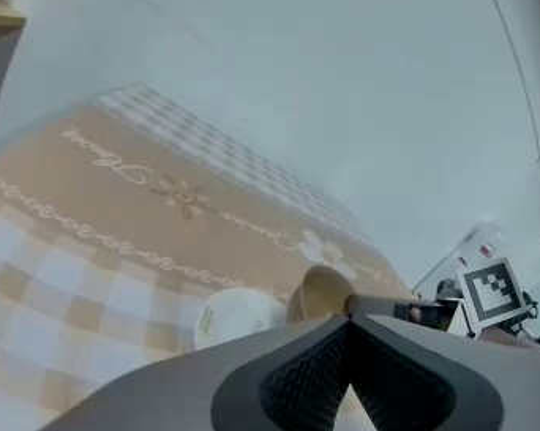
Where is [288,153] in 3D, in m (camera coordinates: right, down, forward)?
(0.070, -0.263, 1.004)

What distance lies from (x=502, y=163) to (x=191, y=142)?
1.994 metres

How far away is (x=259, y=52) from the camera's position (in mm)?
778

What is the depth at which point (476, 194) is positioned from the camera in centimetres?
131.7

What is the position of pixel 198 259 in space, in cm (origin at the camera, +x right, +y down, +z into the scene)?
(-10.1, 6.1, 34.5)

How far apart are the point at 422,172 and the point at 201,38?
125.5 cm

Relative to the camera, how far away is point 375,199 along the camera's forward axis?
47.48 inches

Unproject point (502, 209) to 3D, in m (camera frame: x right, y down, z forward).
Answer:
(2.045, -0.019, 1.463)

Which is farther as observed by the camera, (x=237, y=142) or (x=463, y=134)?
(x=463, y=134)

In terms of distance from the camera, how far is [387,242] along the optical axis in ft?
4.661

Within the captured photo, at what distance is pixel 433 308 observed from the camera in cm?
19.8

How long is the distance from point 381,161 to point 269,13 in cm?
83.2

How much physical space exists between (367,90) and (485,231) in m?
1.654

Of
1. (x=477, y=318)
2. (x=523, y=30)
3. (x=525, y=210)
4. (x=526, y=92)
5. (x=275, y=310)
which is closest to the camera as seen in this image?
(x=477, y=318)

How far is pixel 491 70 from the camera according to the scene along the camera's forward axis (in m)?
0.800

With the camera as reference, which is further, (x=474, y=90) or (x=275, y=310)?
(x=474, y=90)

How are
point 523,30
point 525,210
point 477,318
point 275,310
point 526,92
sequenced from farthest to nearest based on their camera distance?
point 525,210, point 526,92, point 523,30, point 275,310, point 477,318

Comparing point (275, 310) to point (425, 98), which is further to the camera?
point (425, 98)

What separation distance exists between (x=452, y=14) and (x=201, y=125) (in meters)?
1.215

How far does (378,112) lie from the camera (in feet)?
3.062

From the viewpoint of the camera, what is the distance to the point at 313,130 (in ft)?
3.141

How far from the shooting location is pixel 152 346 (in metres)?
0.218

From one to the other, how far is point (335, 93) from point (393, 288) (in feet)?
2.562
